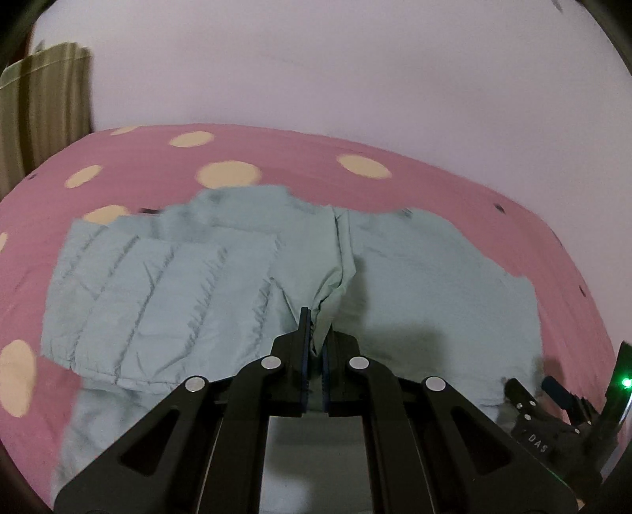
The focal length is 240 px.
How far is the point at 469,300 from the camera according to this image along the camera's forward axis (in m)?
0.24

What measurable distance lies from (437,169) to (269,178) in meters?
0.44

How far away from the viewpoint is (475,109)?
446 millimetres

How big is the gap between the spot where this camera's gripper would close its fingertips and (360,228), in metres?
0.19

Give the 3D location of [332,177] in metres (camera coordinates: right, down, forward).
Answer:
(0.031, -0.138, 0.403)

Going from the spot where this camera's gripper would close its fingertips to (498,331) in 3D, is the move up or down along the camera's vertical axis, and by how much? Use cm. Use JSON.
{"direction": "down", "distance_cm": 5.1}

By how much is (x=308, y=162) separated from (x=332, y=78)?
0.892 feet

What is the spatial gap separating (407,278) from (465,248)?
0.13 metres

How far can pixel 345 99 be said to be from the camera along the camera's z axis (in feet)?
1.67

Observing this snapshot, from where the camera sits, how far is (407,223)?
0.31 meters

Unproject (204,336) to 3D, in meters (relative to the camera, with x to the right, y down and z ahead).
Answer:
(-0.071, 0.051, 0.141)

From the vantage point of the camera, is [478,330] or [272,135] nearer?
[478,330]

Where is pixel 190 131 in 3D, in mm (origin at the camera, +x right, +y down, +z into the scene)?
(-322, -329, 511)

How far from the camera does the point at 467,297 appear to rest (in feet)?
0.80

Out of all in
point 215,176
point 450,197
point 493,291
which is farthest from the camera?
point 450,197

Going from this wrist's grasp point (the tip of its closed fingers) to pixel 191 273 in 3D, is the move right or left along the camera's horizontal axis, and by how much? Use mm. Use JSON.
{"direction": "left", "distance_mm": 99}

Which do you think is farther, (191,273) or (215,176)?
(215,176)

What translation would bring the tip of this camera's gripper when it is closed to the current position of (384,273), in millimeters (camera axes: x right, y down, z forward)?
(74, -18, 118)

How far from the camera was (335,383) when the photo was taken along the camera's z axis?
0.223 ft

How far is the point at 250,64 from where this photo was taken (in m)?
0.47

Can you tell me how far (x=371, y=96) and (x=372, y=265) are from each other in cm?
47.9

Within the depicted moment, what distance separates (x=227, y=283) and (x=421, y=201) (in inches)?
14.20

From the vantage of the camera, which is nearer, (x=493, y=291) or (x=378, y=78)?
(x=493, y=291)

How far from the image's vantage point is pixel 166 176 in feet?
1.14

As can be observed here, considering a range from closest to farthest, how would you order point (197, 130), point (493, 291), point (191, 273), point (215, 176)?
point (191, 273) < point (493, 291) < point (215, 176) < point (197, 130)

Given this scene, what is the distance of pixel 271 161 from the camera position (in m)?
0.42

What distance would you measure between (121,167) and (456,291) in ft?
2.04
